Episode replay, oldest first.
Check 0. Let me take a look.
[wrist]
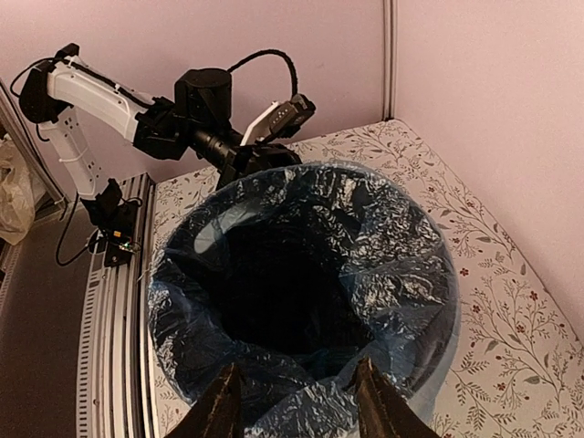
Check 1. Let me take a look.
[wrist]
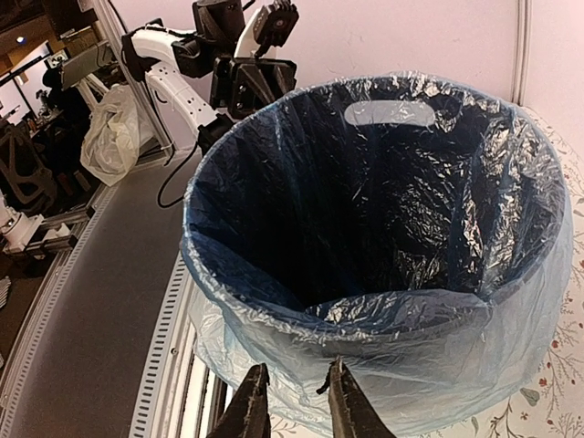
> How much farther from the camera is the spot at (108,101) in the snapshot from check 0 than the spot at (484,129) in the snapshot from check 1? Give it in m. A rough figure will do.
0.17 metres.
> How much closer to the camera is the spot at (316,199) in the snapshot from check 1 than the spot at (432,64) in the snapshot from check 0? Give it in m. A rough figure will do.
0.32 metres.
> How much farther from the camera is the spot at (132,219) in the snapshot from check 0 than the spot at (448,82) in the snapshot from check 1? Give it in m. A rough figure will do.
0.47 metres.
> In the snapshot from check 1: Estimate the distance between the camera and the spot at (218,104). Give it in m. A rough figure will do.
Around 0.34 metres.
